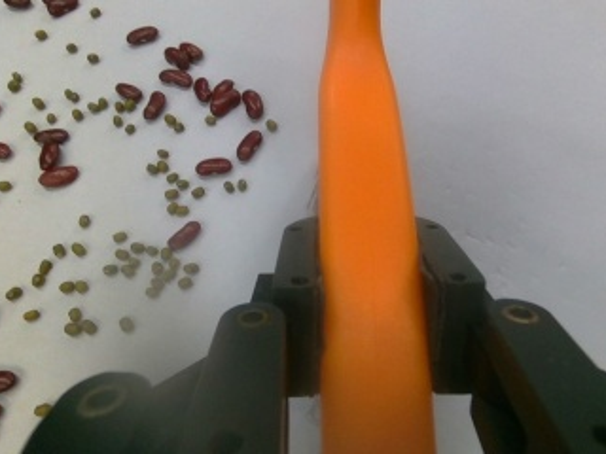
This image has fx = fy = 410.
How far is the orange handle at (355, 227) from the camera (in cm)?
8.3
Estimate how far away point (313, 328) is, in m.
0.07
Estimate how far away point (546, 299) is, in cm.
15.5
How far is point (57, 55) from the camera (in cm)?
20.9
